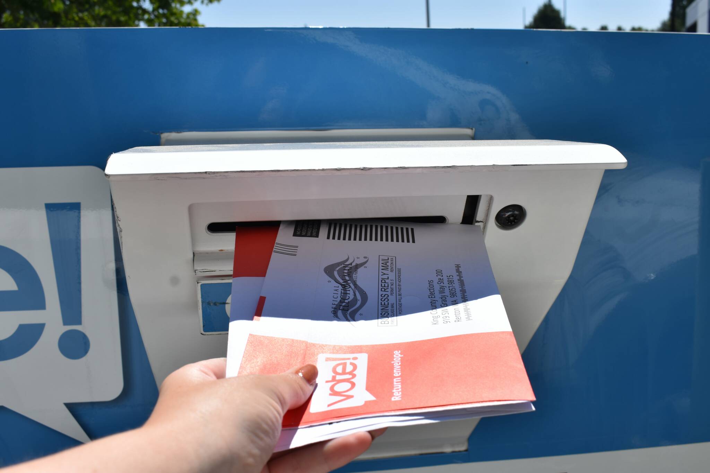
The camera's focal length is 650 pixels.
> How far does the mail slot opening at pixel [430, 218] extend at its longest?
196 mm.
> Could you tell me the width of the stack of mail at pixel [374, 324]?
134 mm.
